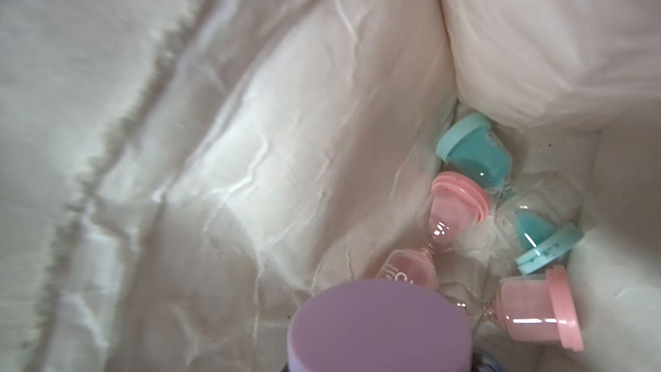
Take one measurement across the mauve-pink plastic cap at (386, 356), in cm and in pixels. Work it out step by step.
True size ≈ 4.0 cm
Edge pixels: (288, 356), (470, 356)
Size in the image = 470 − 288 = 182 px
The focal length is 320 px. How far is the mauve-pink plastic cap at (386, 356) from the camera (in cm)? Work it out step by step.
Distance = focal length × true size / size in the image = 320 × 4.0 / 182 = 7.0 cm
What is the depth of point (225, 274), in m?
0.124
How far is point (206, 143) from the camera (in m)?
0.087
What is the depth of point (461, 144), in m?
0.228
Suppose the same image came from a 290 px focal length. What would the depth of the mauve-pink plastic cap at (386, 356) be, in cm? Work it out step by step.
Distance = focal length × true size / size in the image = 290 × 4.0 / 182 = 6.4 cm
